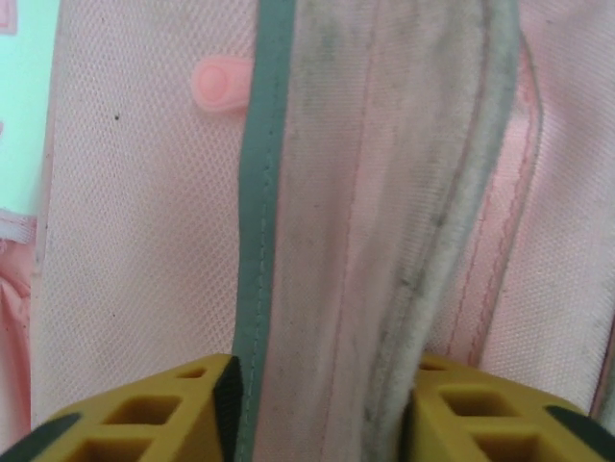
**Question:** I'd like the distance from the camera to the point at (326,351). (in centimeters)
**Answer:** It's roughly 8.5 centimetres from the lens.

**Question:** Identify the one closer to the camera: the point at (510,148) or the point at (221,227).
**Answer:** The point at (510,148).

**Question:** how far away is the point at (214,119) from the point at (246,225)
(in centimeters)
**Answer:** approx 2.6 centimetres

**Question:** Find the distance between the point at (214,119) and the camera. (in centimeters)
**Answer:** About 8.8 centimetres.

